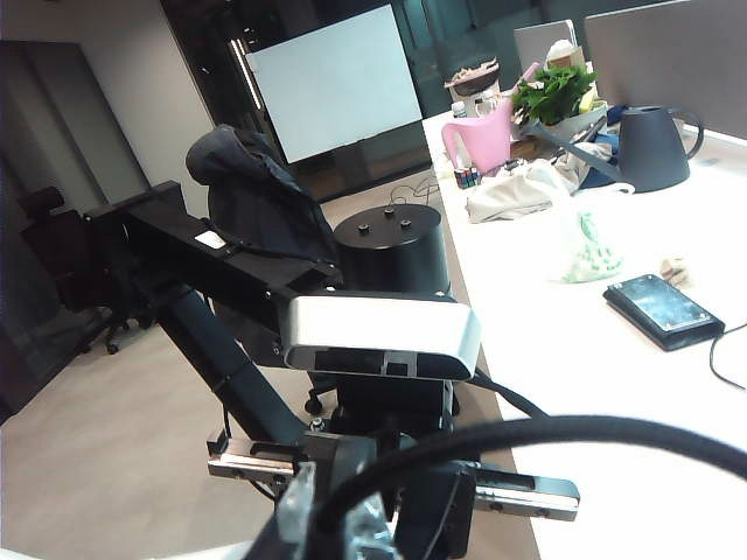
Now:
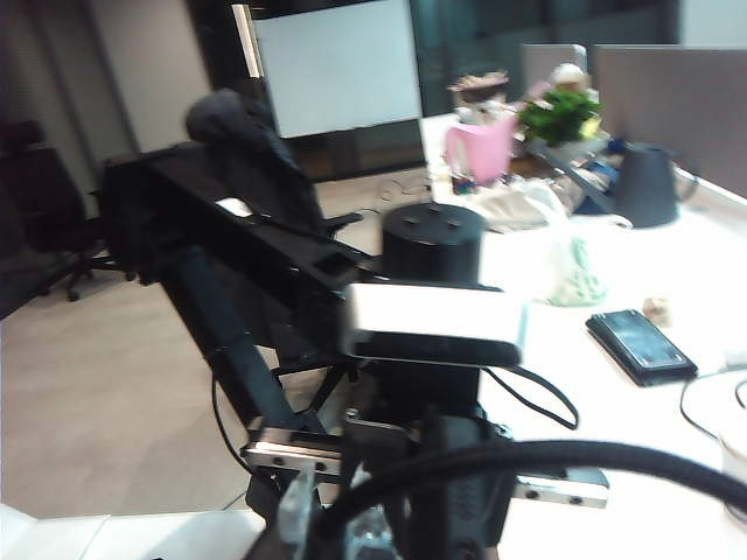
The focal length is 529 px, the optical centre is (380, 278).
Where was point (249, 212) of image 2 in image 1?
[222, 243]
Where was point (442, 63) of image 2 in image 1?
[437, 62]
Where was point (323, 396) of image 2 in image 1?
hidden
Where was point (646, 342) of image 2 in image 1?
[666, 305]
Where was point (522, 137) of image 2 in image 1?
[519, 120]
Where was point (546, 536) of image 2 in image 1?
[583, 520]
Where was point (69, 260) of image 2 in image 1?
[104, 315]
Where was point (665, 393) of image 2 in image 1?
[694, 354]
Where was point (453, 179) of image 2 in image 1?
[456, 174]
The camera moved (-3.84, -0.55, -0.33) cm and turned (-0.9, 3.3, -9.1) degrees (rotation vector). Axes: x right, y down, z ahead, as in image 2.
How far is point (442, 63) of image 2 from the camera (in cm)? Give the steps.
In image 1: (437, 62)
Lens distortion: small
With the camera's turn undone = (437, 62) rotated by (0.9, -3.3, 9.1) degrees = (441, 63)
Parallax in x = 441 - 442 = -1 px, too small to triangulate
Estimated depth ≈ 456.2 cm
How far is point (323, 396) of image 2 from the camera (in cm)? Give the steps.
In image 1: hidden, so can't triangulate
Estimated depth ≈ 196.1 cm
